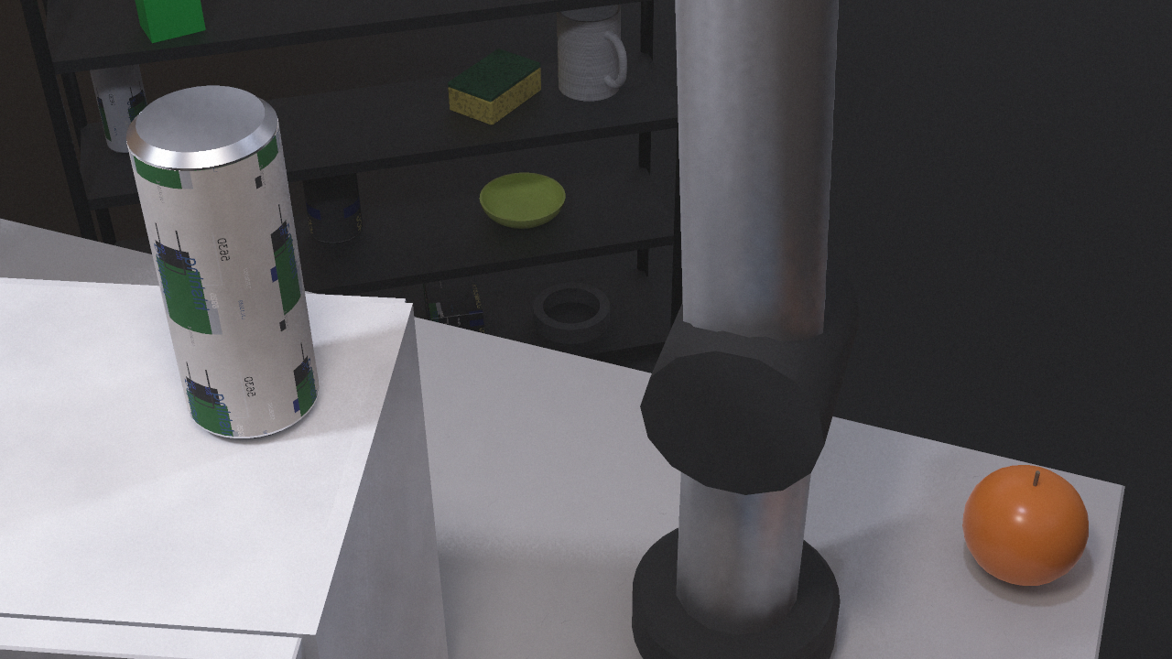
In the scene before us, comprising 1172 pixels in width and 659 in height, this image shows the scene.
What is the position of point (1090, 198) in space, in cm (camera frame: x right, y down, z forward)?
(75.3, -19.6, 232.1)

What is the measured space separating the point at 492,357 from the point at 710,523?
1.052 ft

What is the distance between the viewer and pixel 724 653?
833 mm

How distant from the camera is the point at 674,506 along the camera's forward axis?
967mm

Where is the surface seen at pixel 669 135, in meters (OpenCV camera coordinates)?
(0.133, -0.309, 2.468)

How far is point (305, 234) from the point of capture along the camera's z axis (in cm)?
194.7

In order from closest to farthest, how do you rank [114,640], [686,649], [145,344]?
[114,640] → [145,344] → [686,649]

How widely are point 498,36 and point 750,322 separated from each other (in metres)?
2.093

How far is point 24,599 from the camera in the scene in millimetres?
553

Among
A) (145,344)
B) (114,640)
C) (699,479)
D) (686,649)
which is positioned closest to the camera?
(114,640)

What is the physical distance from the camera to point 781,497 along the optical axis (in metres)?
0.783

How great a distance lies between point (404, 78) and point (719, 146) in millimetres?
2021

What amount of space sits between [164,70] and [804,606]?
2058 mm

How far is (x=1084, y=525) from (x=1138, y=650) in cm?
86.3

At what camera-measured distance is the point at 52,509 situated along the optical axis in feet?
1.927

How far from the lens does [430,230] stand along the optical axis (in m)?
1.953

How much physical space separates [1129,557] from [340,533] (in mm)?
1393

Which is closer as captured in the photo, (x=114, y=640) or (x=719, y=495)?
(x=114, y=640)

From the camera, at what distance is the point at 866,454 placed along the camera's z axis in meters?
1.002

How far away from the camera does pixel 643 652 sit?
86.6 cm

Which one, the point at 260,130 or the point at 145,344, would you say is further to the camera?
the point at 145,344

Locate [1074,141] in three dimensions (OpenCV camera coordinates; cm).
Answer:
(76.7, -29.6, 244.3)
